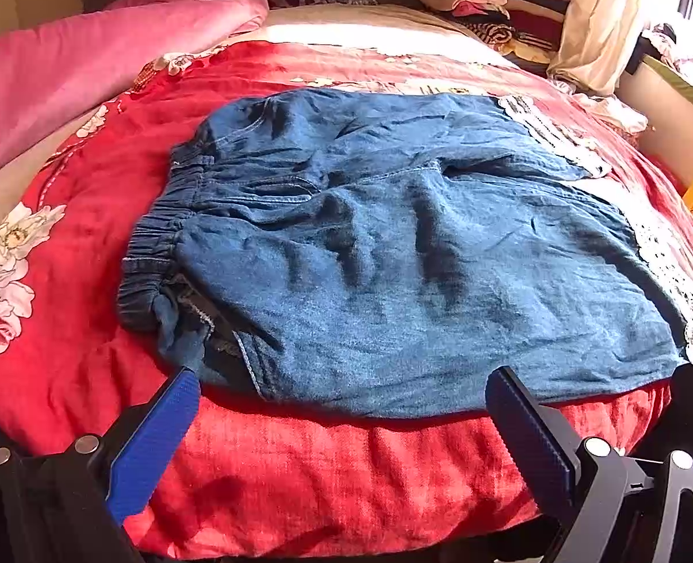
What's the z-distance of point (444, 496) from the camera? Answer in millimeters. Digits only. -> 165
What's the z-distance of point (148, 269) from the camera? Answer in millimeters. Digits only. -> 187
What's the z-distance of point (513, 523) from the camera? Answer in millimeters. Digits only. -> 167
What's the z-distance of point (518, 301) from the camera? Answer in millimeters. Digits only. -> 206
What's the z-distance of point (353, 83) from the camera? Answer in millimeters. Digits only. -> 448
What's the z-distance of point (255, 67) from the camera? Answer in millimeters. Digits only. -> 487
